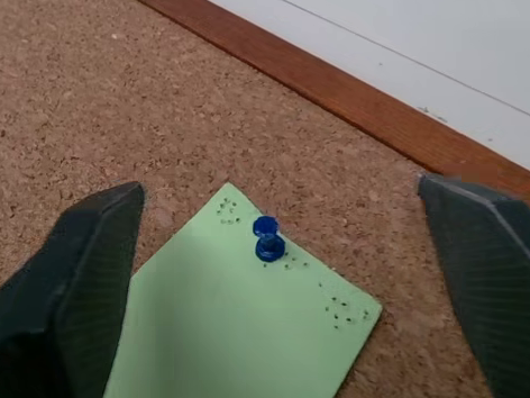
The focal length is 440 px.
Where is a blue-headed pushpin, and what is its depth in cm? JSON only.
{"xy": [267, 238], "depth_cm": 10.6}
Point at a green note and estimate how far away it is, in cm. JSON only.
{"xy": [224, 347], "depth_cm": 9.8}
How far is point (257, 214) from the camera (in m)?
0.12
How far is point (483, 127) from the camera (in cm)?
15.0
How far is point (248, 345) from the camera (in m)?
0.10
